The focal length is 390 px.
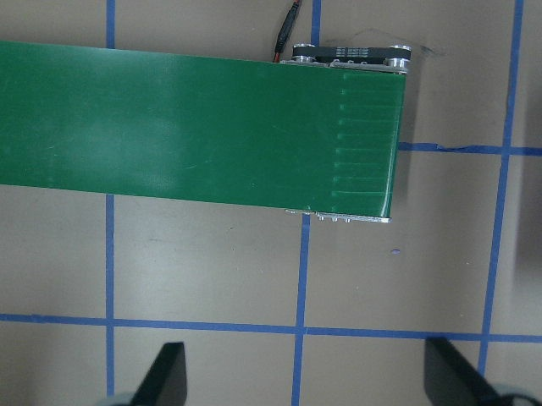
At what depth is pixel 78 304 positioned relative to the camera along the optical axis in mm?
498

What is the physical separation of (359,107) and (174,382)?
0.33 m

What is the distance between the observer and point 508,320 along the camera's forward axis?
0.50 metres

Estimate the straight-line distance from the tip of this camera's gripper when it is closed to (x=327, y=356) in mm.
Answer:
376

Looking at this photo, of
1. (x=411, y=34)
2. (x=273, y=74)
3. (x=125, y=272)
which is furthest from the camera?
(x=125, y=272)

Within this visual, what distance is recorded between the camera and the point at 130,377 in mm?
509

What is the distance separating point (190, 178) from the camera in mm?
408

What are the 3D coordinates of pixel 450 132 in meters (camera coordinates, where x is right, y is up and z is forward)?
(0.209, 0.082, 0.469)

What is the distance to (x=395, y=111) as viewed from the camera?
40.0 cm

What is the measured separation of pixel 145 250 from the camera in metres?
0.49

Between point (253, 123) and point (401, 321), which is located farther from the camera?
point (401, 321)

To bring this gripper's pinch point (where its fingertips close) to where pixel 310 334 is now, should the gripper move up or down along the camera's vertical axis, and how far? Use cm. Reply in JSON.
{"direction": "down", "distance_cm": 11.2}

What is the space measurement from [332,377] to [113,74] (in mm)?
445

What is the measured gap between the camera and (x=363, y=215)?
410mm

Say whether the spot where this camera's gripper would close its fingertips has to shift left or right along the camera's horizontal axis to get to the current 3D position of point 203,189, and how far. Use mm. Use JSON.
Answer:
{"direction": "left", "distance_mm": 86}

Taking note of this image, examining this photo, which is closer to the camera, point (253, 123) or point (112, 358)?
point (253, 123)

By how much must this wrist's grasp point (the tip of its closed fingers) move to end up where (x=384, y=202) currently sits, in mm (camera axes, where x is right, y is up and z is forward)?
(102, 58, 249)

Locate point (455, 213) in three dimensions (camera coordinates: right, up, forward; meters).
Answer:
(0.220, -0.016, 0.481)

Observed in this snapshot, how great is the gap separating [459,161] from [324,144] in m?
0.18

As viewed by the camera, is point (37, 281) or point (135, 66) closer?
point (135, 66)

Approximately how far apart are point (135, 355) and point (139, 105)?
0.32 m

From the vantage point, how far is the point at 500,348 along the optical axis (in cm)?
50.1

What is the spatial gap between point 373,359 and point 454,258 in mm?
164

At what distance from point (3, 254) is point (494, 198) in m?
0.61

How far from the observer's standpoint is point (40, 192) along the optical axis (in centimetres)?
48.1

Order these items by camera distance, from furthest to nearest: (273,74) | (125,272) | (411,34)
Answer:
(125,272) > (411,34) > (273,74)

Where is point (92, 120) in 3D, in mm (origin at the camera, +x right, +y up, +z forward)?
(-189, 83, 403)
